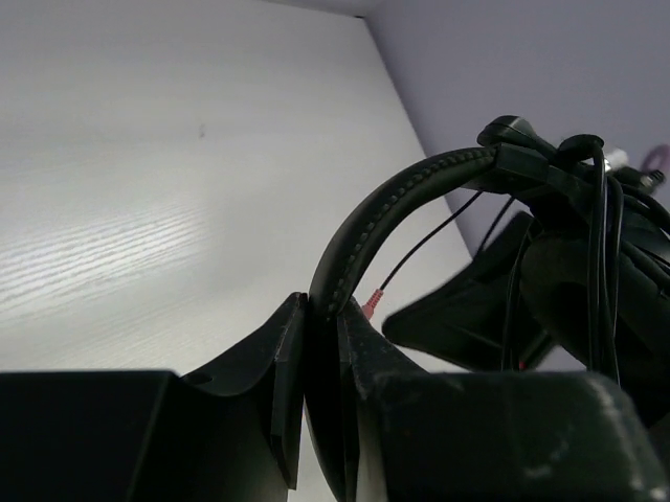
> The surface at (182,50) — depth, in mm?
467 mm.
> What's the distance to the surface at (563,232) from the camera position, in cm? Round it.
16 cm.
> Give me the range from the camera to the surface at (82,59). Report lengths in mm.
385 mm.
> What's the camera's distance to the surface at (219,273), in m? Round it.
0.42 m.
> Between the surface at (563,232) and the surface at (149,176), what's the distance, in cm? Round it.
37 cm.
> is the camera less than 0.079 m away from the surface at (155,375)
Yes.
